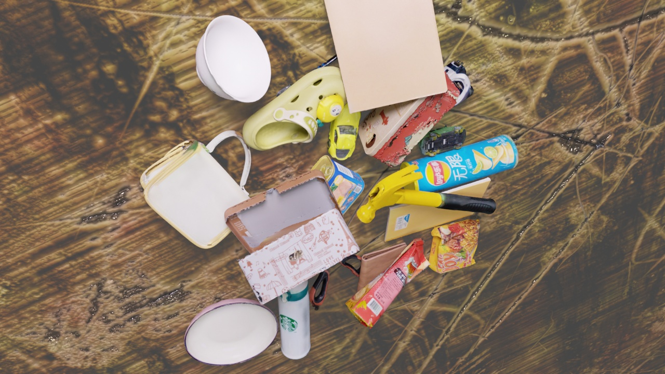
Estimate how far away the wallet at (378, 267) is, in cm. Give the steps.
Edge pixels: (357, 284), (406, 245)
Real span across the view ~ 13.3 cm
Apparent span = sqrt((406 - 357)**2 + (284 - 245)**2) = 63 px
Focal length ~ 480 px
Distance from the camera = focal length * real span / apparent span = 480 * 13.3 / 63 = 101.3 cm
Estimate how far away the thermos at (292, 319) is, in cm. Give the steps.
Edge pixels: (294, 287), (297, 359)
Real span across the view ~ 15.2 cm
Apparent span = sqrt((297 - 294)**2 + (359 - 287)**2) = 72 px
Distance from the camera = focal length * real span / apparent span = 480 * 15.2 / 72 = 101.3 cm
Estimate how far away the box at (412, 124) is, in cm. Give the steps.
Edge pixels: (445, 73), (368, 155)
Real span across the view ~ 18.4 cm
Apparent span = sqrt((445 - 368)**2 + (155 - 73)**2) = 112 px
Distance from the camera = focal length * real span / apparent span = 480 * 18.4 / 112 = 78.9 cm
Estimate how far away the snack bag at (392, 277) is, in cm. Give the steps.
Edge pixels: (349, 310), (423, 241)
Real span across the view ~ 21.2 cm
Apparent span = sqrt((423 - 349)**2 + (310 - 241)**2) = 101 px
Distance from the camera = focal length * real span / apparent span = 480 * 21.2 / 101 = 100.8 cm
